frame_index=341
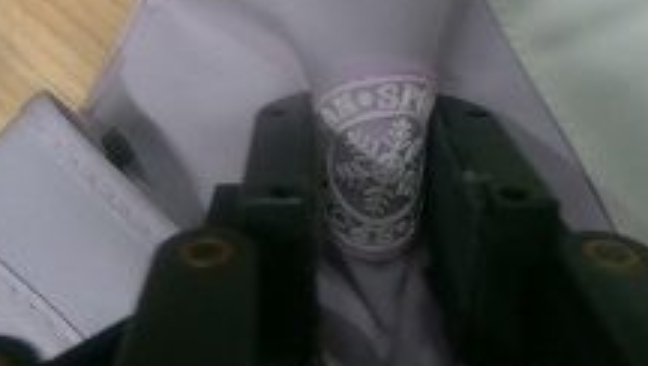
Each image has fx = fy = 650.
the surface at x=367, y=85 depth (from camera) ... 9.6 cm
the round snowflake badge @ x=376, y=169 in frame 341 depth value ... 9.5 cm
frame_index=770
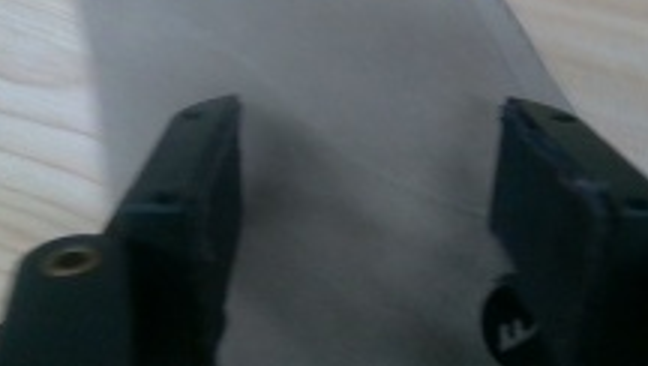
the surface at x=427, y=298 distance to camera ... 9.6 cm
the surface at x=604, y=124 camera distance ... 13.1 cm
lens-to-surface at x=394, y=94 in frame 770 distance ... 11.0 cm
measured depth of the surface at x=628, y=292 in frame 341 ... 6.6 cm
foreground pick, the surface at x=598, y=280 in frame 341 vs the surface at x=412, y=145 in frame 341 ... the surface at x=598, y=280 in frame 341
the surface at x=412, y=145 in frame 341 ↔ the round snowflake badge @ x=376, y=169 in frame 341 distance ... 0.6 cm
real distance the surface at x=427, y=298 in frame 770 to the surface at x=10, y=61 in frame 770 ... 9.6 cm
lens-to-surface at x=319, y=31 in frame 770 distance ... 11.4 cm
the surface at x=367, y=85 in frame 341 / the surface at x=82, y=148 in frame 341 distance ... 4.1 cm
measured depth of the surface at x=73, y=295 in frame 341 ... 8.3 cm
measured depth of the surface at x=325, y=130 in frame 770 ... 10.7 cm
